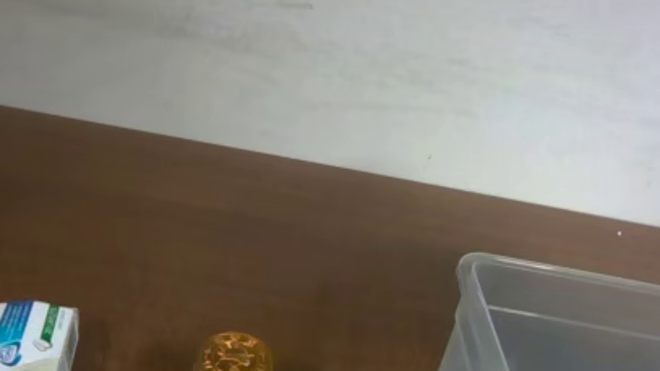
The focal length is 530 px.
What depth does the camera see pixel <393, 33> at?
=> 57.0 centimetres.
Please tell me the depth of pixel <443, 281> as seen from the camera.
=> 45.5 centimetres.
Camera distance of pixel <182, 221>?
=> 45.8 centimetres.
From the camera, how far is pixel <265, 310>?
=> 37.2 centimetres.
From where this photo was taken, how far away is pixel <506, 73>?
=> 58.7 centimetres.
Find the distance between pixel <553, 284> and the camera.
=> 29.9 centimetres.
